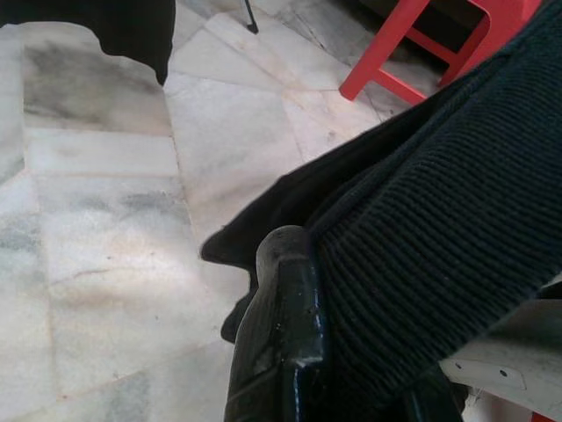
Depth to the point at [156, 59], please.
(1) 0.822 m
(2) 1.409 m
(1)
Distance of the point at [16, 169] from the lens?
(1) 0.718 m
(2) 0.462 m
(1)
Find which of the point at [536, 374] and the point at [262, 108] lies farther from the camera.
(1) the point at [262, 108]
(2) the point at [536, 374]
(1)
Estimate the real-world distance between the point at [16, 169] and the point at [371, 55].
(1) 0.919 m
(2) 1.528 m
(1)
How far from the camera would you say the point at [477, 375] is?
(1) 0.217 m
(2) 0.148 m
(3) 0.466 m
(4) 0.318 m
(4)
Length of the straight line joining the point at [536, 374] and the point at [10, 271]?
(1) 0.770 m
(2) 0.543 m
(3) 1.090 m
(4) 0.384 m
(1)
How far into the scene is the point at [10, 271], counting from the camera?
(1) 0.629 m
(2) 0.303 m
(1)
